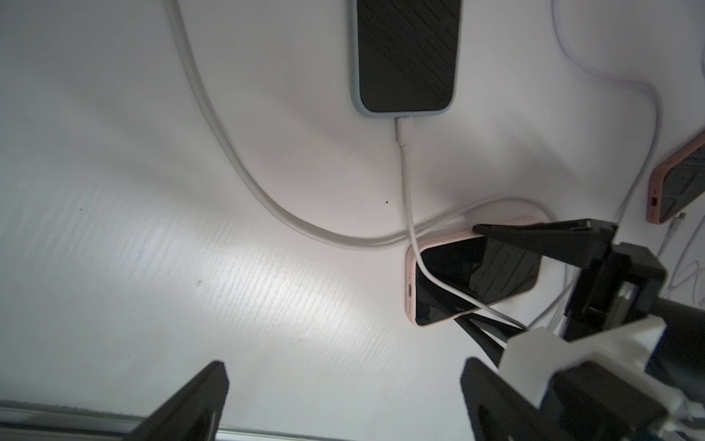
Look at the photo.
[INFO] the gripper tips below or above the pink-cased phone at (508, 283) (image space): below
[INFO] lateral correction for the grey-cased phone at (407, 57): right
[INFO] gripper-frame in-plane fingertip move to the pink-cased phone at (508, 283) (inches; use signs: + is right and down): (6.3, 2.8)
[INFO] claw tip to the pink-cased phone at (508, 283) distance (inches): 8.7
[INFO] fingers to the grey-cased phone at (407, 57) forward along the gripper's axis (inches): 4.8
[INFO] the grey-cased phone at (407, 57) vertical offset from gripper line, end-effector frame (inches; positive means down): -4.2
